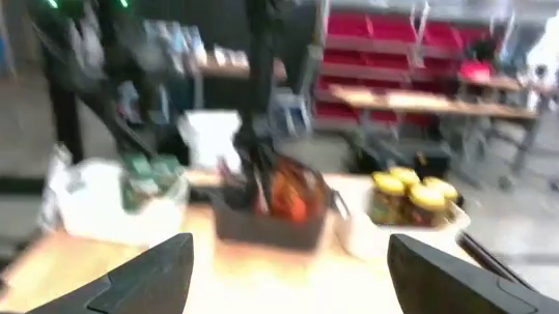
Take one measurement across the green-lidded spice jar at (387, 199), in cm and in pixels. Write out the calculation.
True span ≈ 4.6 cm
Endpoints: (373, 197), (401, 201)
Span in pixels = sqrt((401 - 373)^2 + (201 - 197)^2) = 28 px
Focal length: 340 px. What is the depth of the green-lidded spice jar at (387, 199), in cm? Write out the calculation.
Depth = focal length * true span / span in pixels = 340 * 4.6 / 28 = 55.9 cm
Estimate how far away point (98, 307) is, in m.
0.061
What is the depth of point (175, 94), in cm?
268.9
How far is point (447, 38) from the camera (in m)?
3.857
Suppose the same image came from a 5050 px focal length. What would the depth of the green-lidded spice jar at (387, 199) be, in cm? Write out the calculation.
Depth = focal length * true span / span in pixels = 5050 * 4.6 / 28 = 829.6 cm
